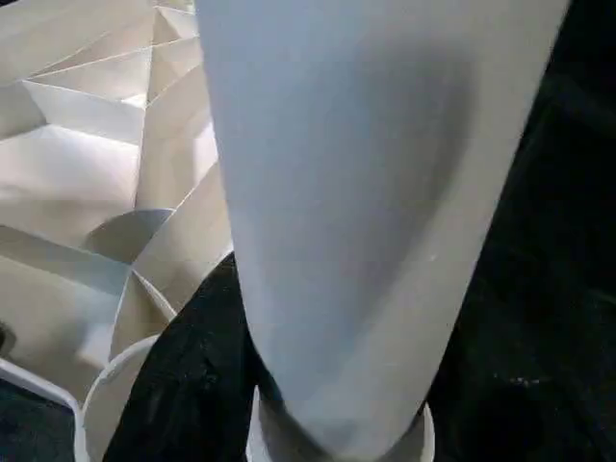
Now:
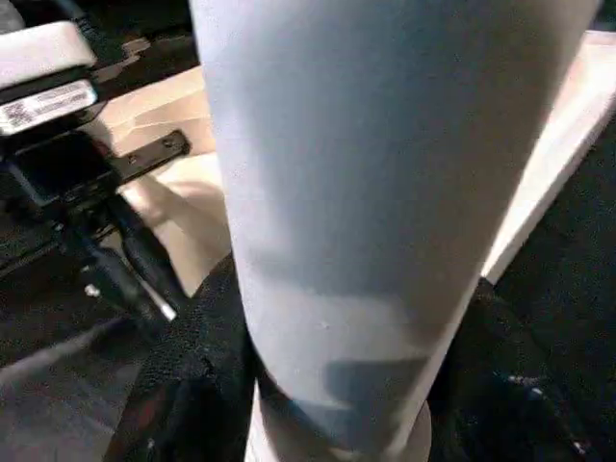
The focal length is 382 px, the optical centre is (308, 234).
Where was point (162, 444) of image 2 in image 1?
on the gripper
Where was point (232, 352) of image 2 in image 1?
on the gripper
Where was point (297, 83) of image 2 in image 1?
out of view
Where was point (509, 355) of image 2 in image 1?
on the gripper
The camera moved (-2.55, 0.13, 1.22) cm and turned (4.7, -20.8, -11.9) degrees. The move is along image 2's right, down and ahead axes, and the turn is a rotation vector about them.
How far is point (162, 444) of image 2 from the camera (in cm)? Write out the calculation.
Same point in image 1: it moves with the camera, so can't triangulate
Estimated depth ≈ 5.5 cm
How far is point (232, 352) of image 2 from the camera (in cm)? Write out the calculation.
Same point in image 1: it moves with the camera, so can't triangulate
Estimated depth ≈ 7.0 cm
